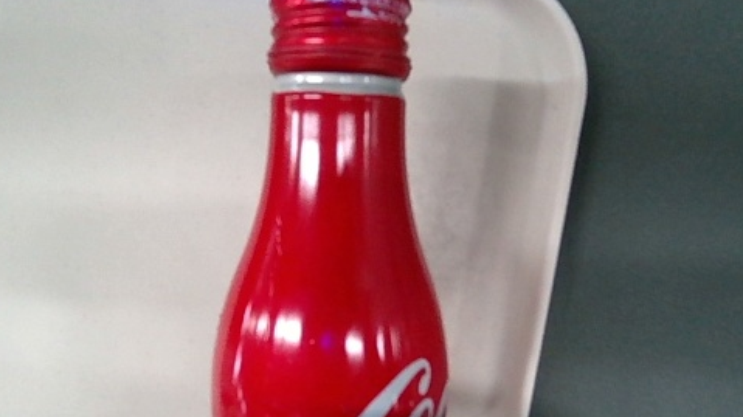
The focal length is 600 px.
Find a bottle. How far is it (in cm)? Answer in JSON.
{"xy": [332, 335], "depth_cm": 10.4}
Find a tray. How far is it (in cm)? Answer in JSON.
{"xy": [44, 192], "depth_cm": 21.1}
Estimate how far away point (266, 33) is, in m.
0.20
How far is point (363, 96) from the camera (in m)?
0.11
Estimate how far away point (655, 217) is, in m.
0.18
